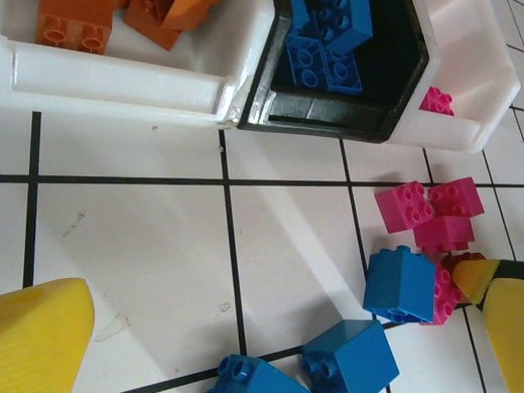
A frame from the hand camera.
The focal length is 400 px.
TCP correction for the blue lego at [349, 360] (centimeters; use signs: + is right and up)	[3, -12]
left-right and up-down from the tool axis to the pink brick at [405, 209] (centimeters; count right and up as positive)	[9, -9]
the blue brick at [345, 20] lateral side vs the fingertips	right
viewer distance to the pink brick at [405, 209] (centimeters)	29
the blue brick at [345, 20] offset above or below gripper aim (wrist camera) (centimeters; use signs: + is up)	3
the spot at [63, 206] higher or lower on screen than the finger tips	higher
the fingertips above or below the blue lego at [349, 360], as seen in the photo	above
